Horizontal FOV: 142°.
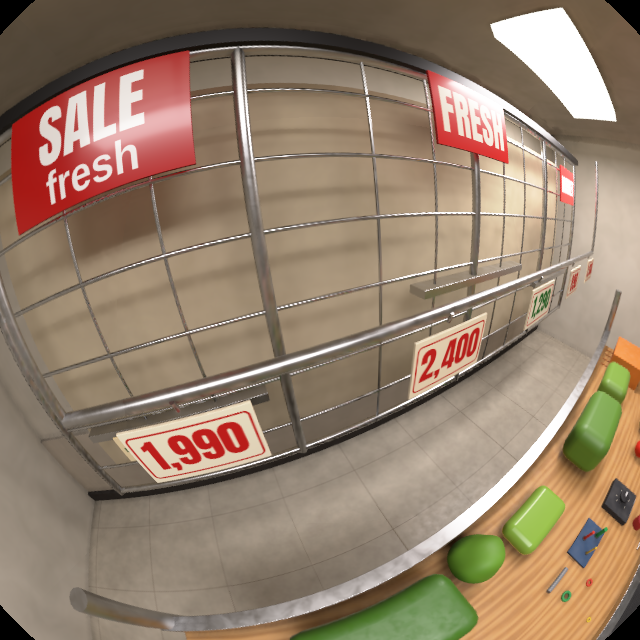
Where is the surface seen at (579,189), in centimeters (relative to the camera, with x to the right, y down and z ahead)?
(358.4, -180.2, 192.0)

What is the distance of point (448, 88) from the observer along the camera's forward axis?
2.049 feet

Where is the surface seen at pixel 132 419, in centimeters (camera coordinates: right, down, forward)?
(-73.0, 38.8, 76.9)

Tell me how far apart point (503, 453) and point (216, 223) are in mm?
2674

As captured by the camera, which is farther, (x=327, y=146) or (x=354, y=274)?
(x=354, y=274)

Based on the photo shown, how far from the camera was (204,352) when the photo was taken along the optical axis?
102.2cm

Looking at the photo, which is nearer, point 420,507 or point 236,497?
point 420,507

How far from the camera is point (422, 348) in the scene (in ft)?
1.907

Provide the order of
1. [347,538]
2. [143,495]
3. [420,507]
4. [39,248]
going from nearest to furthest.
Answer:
[39,248]
[347,538]
[420,507]
[143,495]

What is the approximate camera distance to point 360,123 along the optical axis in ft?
2.880

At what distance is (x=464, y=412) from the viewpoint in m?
2.224

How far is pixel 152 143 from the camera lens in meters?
0.430

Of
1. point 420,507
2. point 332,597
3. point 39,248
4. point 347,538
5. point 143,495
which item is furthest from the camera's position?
point 143,495

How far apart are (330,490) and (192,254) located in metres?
1.893

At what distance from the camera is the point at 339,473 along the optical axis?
1868 millimetres

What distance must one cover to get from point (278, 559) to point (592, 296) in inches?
186.23

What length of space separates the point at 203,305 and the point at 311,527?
1684 mm

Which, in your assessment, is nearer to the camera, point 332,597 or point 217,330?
point 332,597

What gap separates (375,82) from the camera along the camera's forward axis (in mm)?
1129

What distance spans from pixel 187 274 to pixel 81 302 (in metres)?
0.492

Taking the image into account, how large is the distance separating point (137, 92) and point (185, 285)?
0.701 metres

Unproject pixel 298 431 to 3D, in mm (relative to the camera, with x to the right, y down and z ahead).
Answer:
(-94, 490, 1061)

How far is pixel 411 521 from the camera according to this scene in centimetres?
138.2
